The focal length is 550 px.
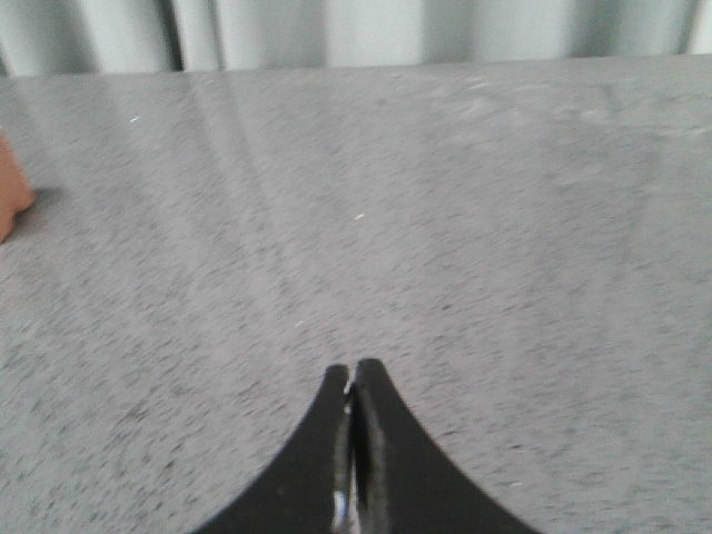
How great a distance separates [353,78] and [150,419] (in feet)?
1.479

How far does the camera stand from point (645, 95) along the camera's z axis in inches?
20.74

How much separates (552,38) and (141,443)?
1.943 feet

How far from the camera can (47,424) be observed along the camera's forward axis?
0.254 metres

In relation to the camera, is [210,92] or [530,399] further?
[210,92]

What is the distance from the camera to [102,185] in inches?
17.05

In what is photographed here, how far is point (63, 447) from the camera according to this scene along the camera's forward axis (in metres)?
0.244

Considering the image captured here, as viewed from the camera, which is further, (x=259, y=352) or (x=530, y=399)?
(x=259, y=352)

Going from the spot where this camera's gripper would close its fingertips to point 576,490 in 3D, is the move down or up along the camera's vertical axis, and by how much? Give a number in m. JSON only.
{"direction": "down", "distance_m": 0.061}

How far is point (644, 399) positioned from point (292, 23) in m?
0.528

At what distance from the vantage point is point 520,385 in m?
0.260

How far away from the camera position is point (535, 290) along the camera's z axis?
0.312m

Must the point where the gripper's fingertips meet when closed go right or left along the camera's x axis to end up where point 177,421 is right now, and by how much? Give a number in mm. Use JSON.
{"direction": "left", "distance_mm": 83}

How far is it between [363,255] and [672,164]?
25.7 centimetres

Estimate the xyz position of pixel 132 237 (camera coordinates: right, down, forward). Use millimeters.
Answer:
(-149, -11, 373)

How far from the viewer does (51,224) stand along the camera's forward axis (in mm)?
391

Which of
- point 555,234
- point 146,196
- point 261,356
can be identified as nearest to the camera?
point 261,356

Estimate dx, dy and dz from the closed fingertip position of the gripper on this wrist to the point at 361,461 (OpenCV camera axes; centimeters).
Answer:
(-0.2, 0.3, -2.3)

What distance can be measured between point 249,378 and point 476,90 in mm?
409

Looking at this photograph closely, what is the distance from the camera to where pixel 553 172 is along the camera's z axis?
41.8 cm

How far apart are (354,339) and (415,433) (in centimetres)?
20.5

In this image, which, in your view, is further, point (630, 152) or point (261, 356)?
point (630, 152)

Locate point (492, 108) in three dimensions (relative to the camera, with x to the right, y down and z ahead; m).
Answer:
(0.133, -0.138, 0.522)

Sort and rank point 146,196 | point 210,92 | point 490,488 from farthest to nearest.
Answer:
point 210,92, point 146,196, point 490,488

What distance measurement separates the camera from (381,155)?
455 mm

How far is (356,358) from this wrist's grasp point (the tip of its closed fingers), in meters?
0.162

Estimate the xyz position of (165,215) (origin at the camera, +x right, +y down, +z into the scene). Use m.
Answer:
(-0.134, -0.028, 0.394)
